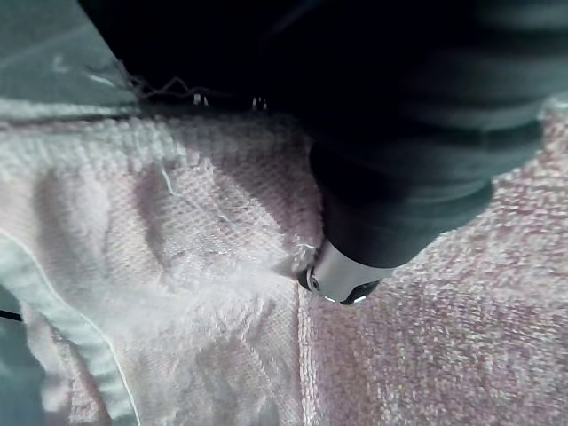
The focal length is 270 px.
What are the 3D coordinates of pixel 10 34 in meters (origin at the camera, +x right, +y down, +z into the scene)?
(-0.072, -0.048, 0.066)

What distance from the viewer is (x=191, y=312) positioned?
0.13m

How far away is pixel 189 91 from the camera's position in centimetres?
7.5

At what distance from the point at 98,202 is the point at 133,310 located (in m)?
0.06

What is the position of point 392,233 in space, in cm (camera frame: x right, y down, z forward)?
(2.6, 0.3, 7.0)

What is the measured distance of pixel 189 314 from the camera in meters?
0.13

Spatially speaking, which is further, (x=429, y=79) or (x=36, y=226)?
(x=36, y=226)

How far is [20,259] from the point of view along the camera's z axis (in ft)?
0.31

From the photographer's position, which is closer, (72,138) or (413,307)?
(72,138)

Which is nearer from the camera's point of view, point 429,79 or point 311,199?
point 429,79

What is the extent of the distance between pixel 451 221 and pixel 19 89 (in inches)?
4.63

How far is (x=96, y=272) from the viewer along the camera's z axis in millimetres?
102

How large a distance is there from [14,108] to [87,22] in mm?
30

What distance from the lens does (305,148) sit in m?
0.08

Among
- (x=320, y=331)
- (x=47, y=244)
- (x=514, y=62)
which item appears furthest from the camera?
(x=320, y=331)

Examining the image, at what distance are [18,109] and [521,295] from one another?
0.532 ft

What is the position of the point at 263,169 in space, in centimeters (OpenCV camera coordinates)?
(-0.8, -1.5, 8.0)

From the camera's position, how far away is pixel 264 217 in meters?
0.08

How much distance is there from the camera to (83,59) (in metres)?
0.07

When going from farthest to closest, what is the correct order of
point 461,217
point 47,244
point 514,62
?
point 47,244 → point 461,217 → point 514,62

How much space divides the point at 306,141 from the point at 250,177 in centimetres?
2.0

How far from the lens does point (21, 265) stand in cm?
9.6

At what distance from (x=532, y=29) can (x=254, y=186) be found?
66 millimetres
